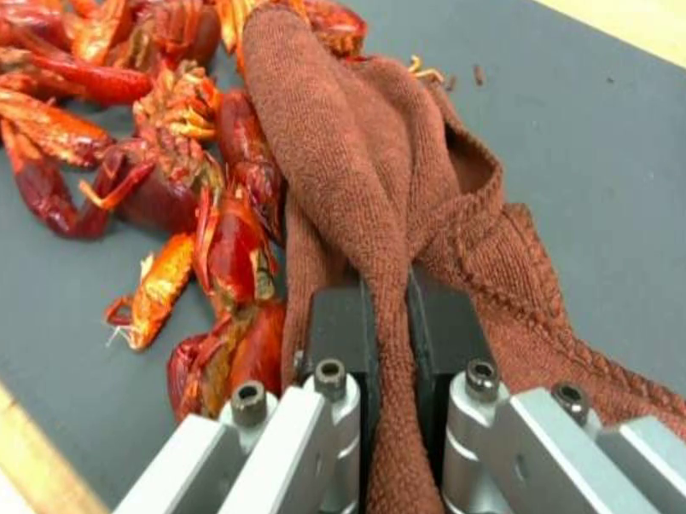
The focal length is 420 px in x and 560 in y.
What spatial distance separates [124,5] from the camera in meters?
0.206

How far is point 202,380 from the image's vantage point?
0.123 m

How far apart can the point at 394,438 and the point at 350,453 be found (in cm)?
1.5

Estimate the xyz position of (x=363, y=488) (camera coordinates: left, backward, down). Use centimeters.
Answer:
(-0.5, -9.3, 3.9)

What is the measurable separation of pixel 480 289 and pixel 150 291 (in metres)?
0.113

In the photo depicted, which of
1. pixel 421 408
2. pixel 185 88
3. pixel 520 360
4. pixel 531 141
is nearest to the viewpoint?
pixel 421 408

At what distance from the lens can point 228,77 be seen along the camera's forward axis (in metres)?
0.225

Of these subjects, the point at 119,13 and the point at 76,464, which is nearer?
the point at 76,464

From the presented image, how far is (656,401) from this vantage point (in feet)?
0.440

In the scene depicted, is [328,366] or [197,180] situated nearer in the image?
[328,366]

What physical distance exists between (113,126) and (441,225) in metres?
0.152

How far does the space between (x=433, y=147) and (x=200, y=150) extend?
0.299ft

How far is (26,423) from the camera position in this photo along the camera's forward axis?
118 millimetres

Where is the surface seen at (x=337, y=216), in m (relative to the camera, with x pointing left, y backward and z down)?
(0.002, -0.125, -0.009)

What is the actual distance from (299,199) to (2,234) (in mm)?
110

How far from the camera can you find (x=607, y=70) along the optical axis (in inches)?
12.33

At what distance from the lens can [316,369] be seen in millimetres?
87

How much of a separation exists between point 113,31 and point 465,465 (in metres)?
0.214

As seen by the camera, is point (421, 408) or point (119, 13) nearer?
point (421, 408)

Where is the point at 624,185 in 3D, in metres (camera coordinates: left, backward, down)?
(-0.158, -0.231, -0.030)

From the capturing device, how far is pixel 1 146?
17.5 centimetres

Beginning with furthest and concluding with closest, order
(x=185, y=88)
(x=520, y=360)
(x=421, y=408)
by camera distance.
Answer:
(x=185, y=88) > (x=520, y=360) > (x=421, y=408)

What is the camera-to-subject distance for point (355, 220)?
0.123 meters
